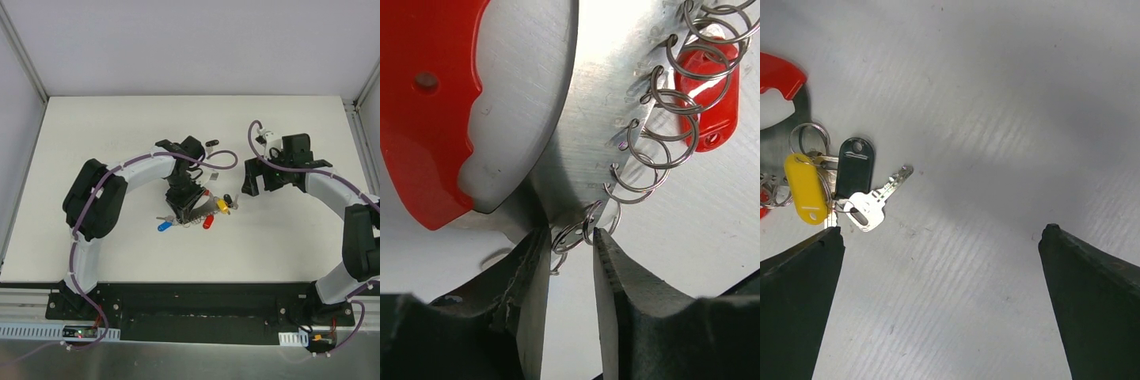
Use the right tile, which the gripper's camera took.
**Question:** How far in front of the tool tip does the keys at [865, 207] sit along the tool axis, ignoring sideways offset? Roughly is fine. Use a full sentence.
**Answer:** Along the gripper's pointing direction, the keys at [865, 207] lie ahead of the fingertips by 2 inches.

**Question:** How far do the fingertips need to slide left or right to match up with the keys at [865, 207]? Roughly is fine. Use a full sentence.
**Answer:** The left/right gap between the gripper fingers and the keys at [865, 207] measures 2 inches left.

